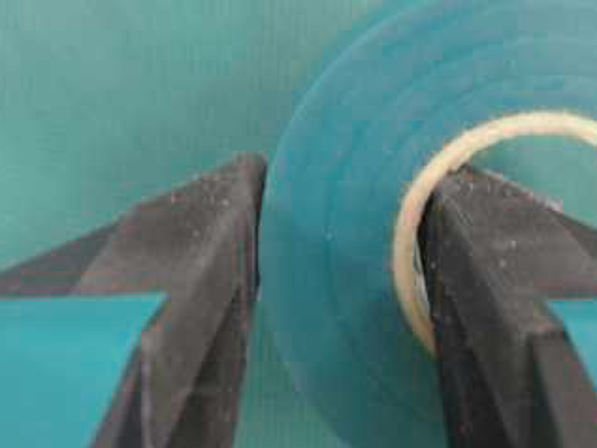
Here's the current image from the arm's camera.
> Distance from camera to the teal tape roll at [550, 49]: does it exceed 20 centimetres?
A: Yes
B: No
B
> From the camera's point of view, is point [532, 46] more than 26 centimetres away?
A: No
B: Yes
A
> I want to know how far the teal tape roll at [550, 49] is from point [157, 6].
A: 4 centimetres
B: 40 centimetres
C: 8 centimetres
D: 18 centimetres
C
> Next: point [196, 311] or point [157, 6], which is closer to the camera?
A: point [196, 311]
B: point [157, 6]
A
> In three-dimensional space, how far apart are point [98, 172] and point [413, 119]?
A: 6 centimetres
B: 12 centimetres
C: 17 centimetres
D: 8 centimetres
D
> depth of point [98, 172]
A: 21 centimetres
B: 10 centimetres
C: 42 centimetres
A
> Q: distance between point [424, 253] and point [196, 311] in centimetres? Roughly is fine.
4 centimetres
